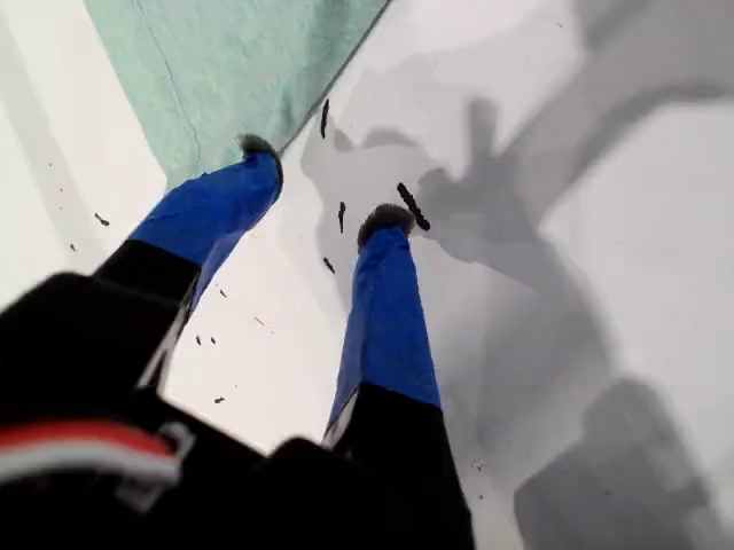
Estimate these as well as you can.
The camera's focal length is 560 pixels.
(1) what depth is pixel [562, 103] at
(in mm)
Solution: 123 mm
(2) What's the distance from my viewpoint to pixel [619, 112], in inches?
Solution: 4.6 in
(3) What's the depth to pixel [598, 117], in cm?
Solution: 12.0 cm
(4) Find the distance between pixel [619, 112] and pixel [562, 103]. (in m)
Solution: 0.012 m
